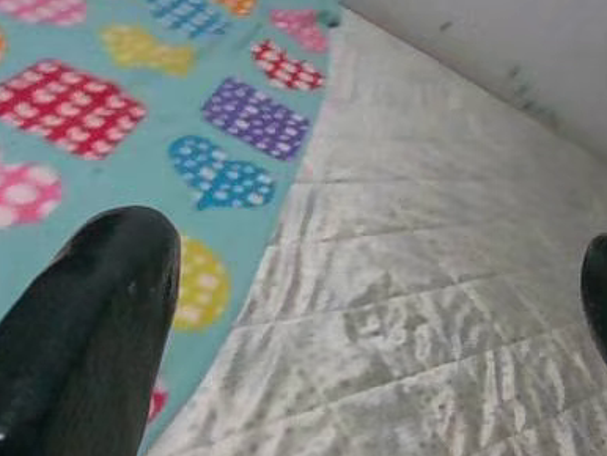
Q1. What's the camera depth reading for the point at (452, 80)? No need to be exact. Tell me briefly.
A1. Approximately 132 centimeters.

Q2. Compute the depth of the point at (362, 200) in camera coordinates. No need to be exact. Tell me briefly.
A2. 83 centimeters from the camera.

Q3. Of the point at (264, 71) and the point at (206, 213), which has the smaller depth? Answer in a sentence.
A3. It looks like the point at (206, 213) is nearer.

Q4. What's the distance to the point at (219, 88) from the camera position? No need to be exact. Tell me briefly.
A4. Somewhere near 86 centimeters.

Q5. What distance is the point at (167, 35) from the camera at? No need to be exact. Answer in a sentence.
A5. The point at (167, 35) sits about 89 centimeters away.

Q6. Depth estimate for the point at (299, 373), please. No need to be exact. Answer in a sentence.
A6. The depth is 58 centimeters.

